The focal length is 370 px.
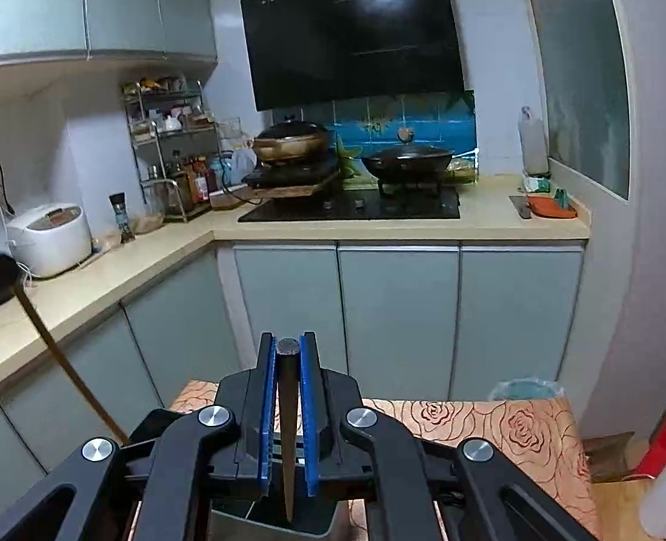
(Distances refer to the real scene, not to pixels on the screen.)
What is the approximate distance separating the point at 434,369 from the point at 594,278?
597 millimetres

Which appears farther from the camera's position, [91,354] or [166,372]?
[166,372]

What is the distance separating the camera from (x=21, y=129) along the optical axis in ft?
3.194

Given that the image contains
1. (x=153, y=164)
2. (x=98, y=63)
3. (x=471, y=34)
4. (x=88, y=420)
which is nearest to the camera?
(x=88, y=420)

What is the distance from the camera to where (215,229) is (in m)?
1.201

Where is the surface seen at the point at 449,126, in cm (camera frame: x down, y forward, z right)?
(-56.1, 136.2, 47.7)

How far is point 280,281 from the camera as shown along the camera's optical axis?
121.9 centimetres

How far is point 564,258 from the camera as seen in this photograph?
0.910 m

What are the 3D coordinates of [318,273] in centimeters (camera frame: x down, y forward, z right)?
(0.9, 116.3, -4.5)

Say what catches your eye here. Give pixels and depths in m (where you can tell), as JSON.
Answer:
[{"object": "rose-patterned tablecloth", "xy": [484, 420], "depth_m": 0.487}, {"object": "utensil holder", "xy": [278, 538], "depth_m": 0.274}, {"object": "dark chopstick", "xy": [287, 438]}]

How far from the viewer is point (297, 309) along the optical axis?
1.244m

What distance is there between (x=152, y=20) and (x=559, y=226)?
1.557 metres

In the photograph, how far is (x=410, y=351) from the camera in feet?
3.880

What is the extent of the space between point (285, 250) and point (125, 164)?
74.6 centimetres

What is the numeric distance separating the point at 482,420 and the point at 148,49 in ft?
4.868

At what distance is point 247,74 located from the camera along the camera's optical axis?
1.490m

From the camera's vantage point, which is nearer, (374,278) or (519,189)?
(374,278)

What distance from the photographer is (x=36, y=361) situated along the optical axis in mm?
597
